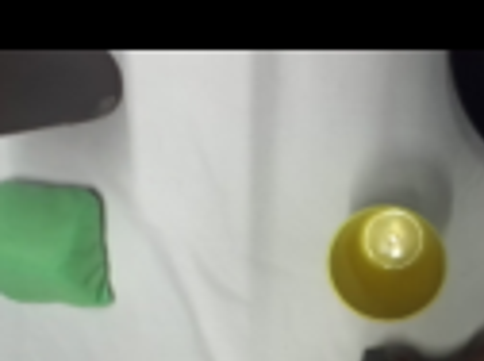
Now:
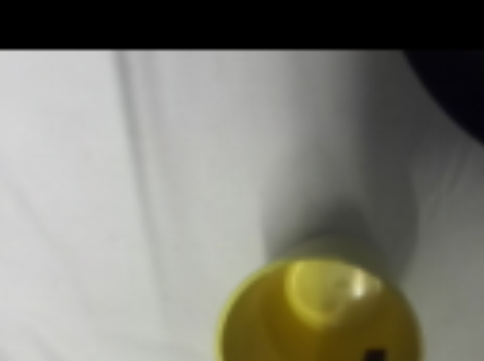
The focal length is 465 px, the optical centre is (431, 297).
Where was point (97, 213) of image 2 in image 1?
[250, 173]
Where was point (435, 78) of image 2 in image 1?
[474, 115]
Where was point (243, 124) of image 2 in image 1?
[350, 127]
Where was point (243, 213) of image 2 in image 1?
[341, 183]
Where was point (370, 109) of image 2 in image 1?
[431, 126]
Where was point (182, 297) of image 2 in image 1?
[292, 234]
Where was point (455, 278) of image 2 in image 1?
[472, 243]
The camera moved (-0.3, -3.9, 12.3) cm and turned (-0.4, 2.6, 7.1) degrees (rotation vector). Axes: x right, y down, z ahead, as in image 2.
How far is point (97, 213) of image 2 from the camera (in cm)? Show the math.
In image 1: (250, 173)
Lens distortion: small
Corrected for the turn = (250, 173) rotated by (0.4, -2.6, -7.1) degrees = (210, 192)
Disparity in x = 210 - 97 = 113 px
Pixels from centre = 210 - 431 = -221 px
Depth = (focal length * move right - pixels from centre * move ahead) / disparity = (465 * (-0.3) - (-221) * 12.3) / 113 = (-139.5 - (-2718.3)) / 113 = 2578.8 / 113 = 22.8 cm
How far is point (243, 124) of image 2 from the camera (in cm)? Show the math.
In image 1: (350, 127)
Lens distortion: small
Corrected for the turn = (350, 127) rotated by (0.4, -2.6, -7.1) degrees = (307, 134)
Disparity in x = 307 - 243 = 64 px
Pixels from centre = 307 - 431 = -124 px
Depth = (focal length * move right - pixels from centre * move ahead) / disparity = (465 * (-0.3) - (-124) * 12.3) / 64 = (-139.5 - (-1525.2)) / 64 = 1385.7 / 64 = 21.7 cm
